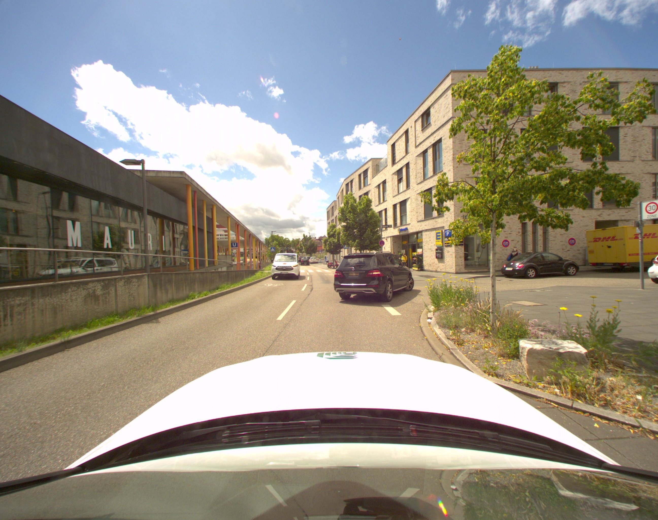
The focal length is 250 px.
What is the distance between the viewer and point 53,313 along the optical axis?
15.9ft

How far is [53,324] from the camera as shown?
4.84 meters

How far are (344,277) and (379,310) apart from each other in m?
1.83

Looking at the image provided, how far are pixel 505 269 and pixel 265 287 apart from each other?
560 inches

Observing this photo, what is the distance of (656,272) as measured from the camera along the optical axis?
997 cm

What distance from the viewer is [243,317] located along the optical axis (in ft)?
21.3

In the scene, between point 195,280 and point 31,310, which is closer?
point 31,310

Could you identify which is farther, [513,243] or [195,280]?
[513,243]

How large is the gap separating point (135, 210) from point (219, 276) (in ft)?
16.6

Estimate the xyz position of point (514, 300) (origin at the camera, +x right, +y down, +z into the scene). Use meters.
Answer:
(5.49, 1.25, 7.47)

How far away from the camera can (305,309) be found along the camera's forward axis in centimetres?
752

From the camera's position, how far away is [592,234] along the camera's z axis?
622 inches

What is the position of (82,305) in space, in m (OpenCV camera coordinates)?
(-5.47, 1.01, 5.36)

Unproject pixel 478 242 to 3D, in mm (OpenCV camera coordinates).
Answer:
(10620, -1164, 18064)

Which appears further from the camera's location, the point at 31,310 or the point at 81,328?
the point at 81,328

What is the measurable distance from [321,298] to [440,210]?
6229 millimetres

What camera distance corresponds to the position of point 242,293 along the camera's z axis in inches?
421

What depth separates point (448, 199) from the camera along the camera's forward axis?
13.0ft

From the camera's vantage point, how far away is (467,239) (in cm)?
1904

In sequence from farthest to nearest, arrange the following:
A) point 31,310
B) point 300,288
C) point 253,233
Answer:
point 253,233, point 300,288, point 31,310

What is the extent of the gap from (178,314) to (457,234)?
750 centimetres

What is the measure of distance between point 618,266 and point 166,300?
23061 millimetres

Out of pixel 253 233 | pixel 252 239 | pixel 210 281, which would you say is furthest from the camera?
pixel 252 239
